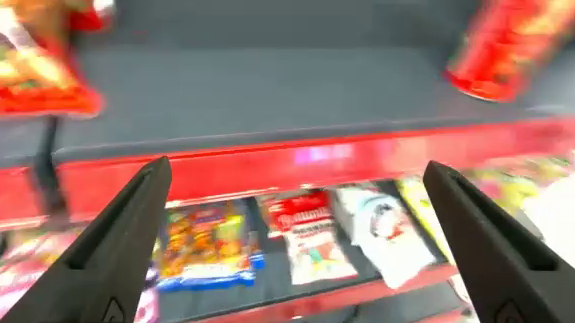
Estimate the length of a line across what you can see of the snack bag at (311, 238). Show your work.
Physical size ≈ 14.1 cm
Edges: (297, 197), (325, 278)
Apparent size = √((325 - 297)² + (278 - 197)²) = 86 px
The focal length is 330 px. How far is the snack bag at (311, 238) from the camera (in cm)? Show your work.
Depth = focal length · physical size / apparent size = 330 · 14.1 / 86 = 54.1 cm
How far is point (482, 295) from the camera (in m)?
0.089
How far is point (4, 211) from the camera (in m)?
0.189
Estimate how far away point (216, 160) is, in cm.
21.5
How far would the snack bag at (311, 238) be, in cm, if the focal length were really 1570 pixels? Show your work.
Depth = focal length · physical size / apparent size = 1570 · 14.1 / 86 = 257.4 cm
